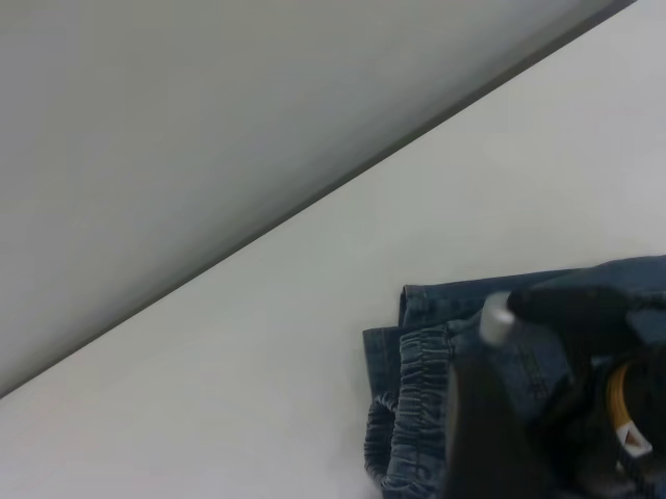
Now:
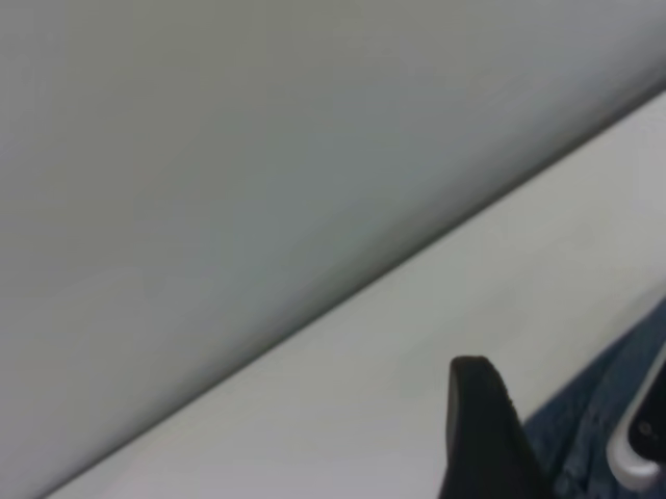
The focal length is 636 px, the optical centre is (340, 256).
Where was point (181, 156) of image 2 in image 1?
[27, 77]
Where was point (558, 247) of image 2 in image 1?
[436, 198]
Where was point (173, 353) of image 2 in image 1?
[28, 300]
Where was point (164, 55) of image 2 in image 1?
out of view
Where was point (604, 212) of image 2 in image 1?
[480, 164]
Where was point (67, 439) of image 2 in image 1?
out of view
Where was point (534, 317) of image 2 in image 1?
[410, 266]
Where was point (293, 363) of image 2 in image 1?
[166, 311]
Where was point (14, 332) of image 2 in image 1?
out of view
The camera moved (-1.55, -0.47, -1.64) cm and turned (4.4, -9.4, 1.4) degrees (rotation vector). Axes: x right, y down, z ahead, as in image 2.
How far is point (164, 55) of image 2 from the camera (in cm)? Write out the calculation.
Same point in image 1: out of view, so can't triangulate
Depth ~ 38.7 cm
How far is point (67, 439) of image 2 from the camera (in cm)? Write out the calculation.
Same point in image 1: out of view, so can't triangulate
Depth ~ 58.3 cm
